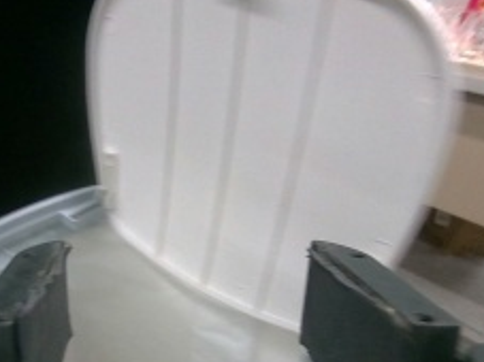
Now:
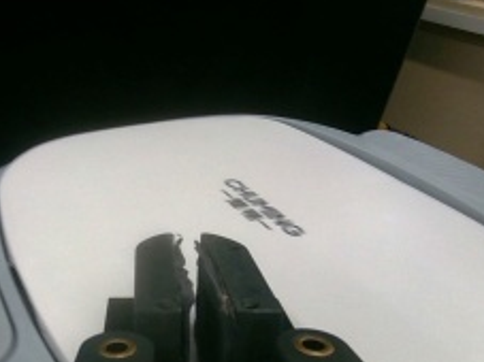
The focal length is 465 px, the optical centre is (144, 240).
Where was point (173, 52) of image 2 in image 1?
[38, 92]
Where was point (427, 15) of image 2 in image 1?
hidden
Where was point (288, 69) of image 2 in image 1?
hidden
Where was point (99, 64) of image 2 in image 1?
out of view
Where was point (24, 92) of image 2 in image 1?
out of view
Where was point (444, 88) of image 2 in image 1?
hidden
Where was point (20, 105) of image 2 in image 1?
out of view
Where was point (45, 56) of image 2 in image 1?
out of view
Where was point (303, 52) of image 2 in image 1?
hidden
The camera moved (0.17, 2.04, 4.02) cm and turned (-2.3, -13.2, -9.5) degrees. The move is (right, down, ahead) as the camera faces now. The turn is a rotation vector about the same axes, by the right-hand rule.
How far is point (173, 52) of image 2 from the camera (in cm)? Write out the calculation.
Same point in image 1: (38, 92)
Lens distortion: small
Corrected for the turn = (38, 92) rotated by (2.3, 13.2, 9.5) degrees = (173, 68)
Disparity in y = 68 − 52 = 16 px
Pixels from centre = 68 − 240 = -172 px
Depth = (focal length × move down − pixels from centre × move ahead) ÷ disparity = (465 × 2.04 − (-172) × 4.02) ÷ 16 = (948.6 − (-691.44)) ÷ 16 = 1640.04 ÷ 16 = 102.5 cm
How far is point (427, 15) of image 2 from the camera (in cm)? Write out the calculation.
Same point in image 1: hidden, so can't triangulate
Estimated depth ≈ 133.7 cm
